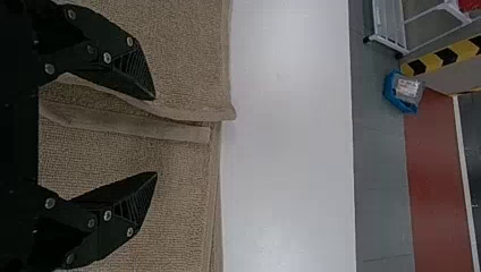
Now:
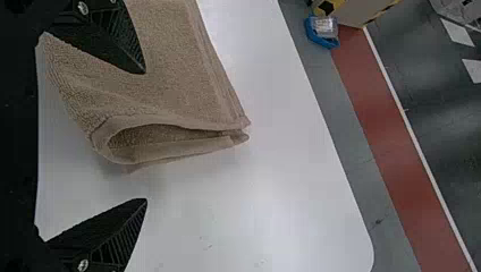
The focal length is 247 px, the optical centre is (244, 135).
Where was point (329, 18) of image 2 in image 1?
[416, 81]
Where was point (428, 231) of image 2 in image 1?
out of view
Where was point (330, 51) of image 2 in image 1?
[404, 116]
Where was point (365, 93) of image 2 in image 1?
[429, 174]
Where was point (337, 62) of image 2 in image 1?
[407, 131]
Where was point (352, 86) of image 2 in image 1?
[415, 162]
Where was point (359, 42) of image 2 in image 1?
[442, 112]
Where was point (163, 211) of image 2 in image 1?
out of view
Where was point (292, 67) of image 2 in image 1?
[338, 246]
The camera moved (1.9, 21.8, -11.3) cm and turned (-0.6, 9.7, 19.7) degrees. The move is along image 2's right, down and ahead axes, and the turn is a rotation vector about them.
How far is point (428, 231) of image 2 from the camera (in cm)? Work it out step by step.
In image 1: out of view, so can't triangulate
Estimated depth ≈ 208.6 cm
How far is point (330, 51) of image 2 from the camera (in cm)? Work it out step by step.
In image 1: (404, 116)
Lens distortion: small
Corrected for the turn = (404, 116) rotated by (0.6, -9.7, -19.7) degrees = (337, 73)
Parallax in y = 73 − 51 = 22 px
Pixels from centre = 73 − 135 = -62 px
Depth = (focal length × move down − pixels from centre × move ahead) / parallax = (247 × 21.8 − (-62) × (-11.3)) / 22 = (5384.6 − 700.6) / 22 = 4684 / 22 = 212.9 cm
